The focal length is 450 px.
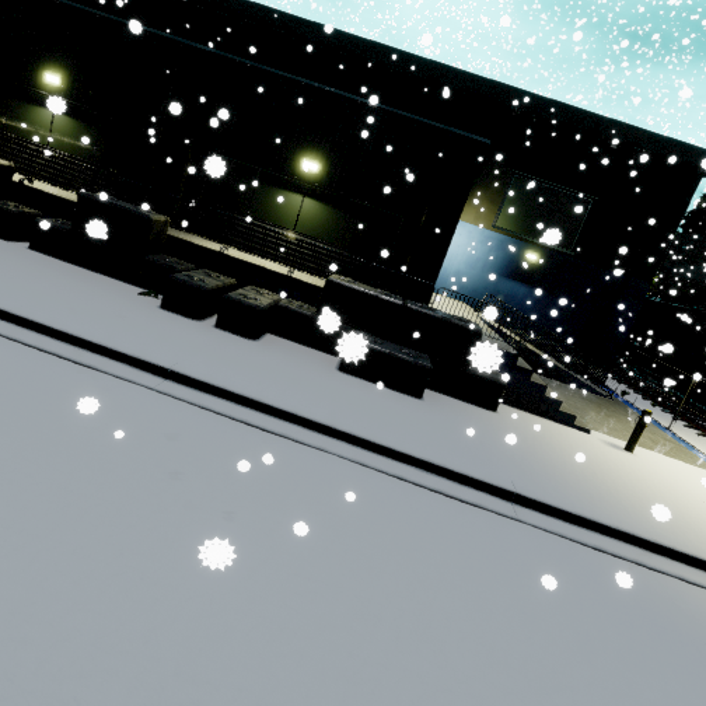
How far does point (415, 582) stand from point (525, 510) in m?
3.07

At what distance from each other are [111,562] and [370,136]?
1170 centimetres

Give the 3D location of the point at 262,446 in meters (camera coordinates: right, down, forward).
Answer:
(-1.33, 1.35, 6.72)

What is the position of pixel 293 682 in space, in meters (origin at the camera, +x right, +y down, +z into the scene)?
(-0.46, 2.53, 3.67)

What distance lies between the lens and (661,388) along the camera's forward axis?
26243mm

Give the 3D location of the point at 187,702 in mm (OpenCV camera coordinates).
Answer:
(-1148, 2398, 3289)

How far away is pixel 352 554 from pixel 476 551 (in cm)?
187

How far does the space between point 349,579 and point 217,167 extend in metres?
4.16

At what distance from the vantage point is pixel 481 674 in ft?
14.2

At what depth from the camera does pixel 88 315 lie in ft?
27.5

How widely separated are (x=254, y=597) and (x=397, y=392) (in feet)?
20.6

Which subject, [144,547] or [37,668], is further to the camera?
[144,547]

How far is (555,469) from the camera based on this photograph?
894 cm

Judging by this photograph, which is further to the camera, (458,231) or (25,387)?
(458,231)

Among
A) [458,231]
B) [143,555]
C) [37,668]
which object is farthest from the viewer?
[458,231]

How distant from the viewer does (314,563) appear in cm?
488

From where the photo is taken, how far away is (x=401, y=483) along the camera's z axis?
7.04 metres

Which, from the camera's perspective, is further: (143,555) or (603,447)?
(603,447)

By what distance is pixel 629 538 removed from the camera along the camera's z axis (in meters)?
7.48

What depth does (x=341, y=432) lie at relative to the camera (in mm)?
7461

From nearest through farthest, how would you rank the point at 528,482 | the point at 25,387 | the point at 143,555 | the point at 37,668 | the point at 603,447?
the point at 37,668, the point at 143,555, the point at 25,387, the point at 528,482, the point at 603,447

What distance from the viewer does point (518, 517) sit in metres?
7.14

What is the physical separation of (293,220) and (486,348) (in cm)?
1203
